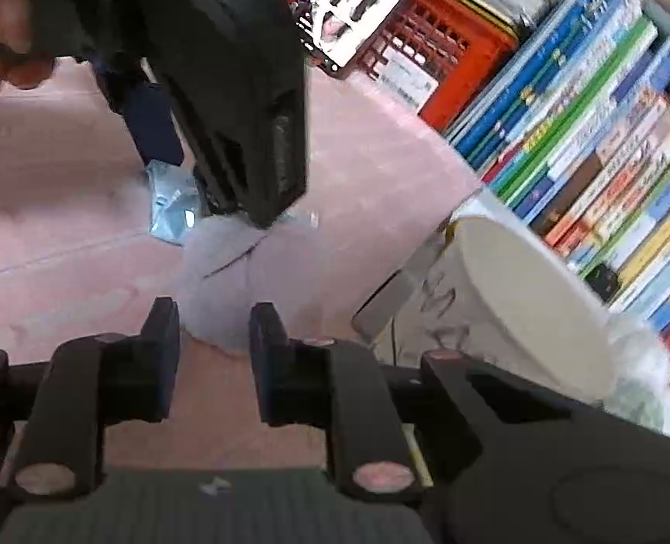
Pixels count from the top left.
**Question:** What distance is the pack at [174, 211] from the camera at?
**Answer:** 22.4 centimeters.

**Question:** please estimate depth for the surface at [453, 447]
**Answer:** 7.8 centimeters.

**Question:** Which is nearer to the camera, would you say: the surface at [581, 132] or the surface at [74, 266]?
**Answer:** The surface at [74, 266].

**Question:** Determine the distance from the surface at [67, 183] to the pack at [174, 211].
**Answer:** 4.4 centimeters.

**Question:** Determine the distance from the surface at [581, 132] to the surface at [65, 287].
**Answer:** 55.1 centimeters.

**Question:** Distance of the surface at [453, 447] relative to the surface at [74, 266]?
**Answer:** 15.1 centimeters.

